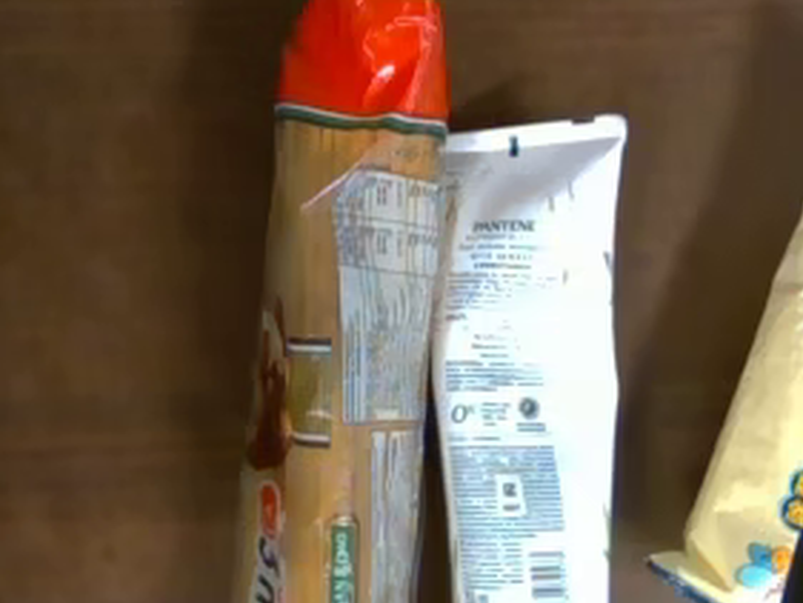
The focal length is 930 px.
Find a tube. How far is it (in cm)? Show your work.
Position in the image: (524, 358)
Endpoints: (440, 434), (611, 439)
Apparent span = sqrt((611 - 440)^2 + (439 - 434)^2) = 171 px
Real span: about 6.2 cm
Distance = focal length * real span / apparent span = 930 * 6.2 / 171 = 33.7 cm
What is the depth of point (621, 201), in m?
0.357
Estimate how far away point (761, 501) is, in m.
0.302
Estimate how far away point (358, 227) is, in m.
0.295
